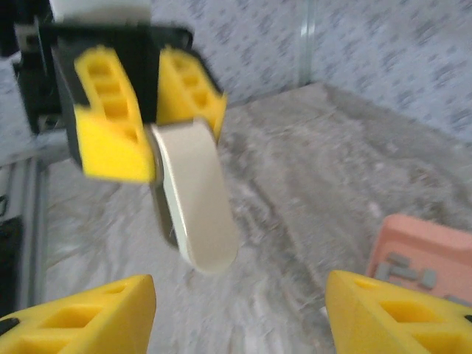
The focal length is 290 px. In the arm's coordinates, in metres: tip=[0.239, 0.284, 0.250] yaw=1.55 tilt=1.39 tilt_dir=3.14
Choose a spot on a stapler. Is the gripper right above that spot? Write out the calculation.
Stapler: at (195, 209)
Spot straight below the gripper: below the picture
Offset right in the picture ≈ -0.017 m
Offset up in the picture ≈ 0.032 m
Picture right, in the arm's axes = (cos(yaw), sin(yaw)) = (cos(1.55), sin(1.55)) = (0.021, 1.000)
Picture up, in the arm's axes = (-sin(yaw), cos(yaw)) = (-1.000, 0.021)
Move = offset right × picture right + offset up × picture up = -0.017 × (0.021, 1.000) + 0.032 × (-1.000, 0.021) = (-0.032, -0.016) m
Target = tip + move = (0.239, 0.284) + (-0.032, -0.016) = (0.207, 0.268) m
Length of the move = √((-0.032)² + (-0.016)²) = 0.036 m
Lined up (within 0.02 m)? 0.036 ≥ 0.02, so no
